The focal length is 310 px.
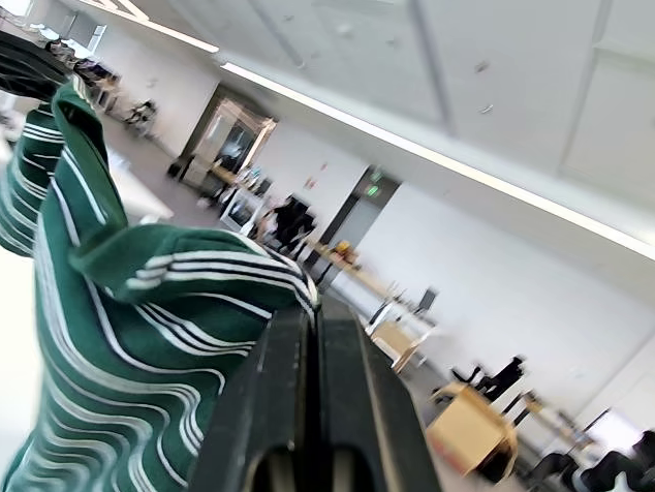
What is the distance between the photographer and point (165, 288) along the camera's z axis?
0.298ft

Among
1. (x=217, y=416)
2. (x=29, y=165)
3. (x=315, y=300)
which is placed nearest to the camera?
(x=217, y=416)

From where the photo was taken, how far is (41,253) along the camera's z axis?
0.111 meters

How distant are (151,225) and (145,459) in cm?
8.5

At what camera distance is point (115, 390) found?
3.96 inches

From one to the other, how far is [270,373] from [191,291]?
42mm

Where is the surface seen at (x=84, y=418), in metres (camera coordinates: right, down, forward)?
(-0.089, 0.063, 0.110)

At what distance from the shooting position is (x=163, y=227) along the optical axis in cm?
10.3

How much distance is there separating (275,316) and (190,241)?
40mm

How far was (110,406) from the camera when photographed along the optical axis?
0.105 meters

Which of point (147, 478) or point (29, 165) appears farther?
point (29, 165)

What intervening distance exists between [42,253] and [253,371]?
0.331 ft

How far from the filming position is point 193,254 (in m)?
0.092

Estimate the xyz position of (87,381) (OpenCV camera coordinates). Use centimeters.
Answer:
(-8.0, 4.5, 10.1)

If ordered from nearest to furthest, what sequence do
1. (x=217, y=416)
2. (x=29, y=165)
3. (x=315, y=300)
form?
1. (x=217, y=416)
2. (x=315, y=300)
3. (x=29, y=165)

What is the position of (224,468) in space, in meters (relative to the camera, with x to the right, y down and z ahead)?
(-0.017, 0.037, 0.049)

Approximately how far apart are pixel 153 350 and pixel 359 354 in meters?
0.067

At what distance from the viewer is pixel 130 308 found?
95 mm

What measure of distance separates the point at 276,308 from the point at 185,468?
0.067 metres

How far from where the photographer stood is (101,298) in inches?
3.84

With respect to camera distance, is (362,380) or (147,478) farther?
(147,478)

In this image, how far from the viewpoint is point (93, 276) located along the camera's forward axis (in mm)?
95

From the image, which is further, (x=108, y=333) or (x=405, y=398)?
(x=108, y=333)
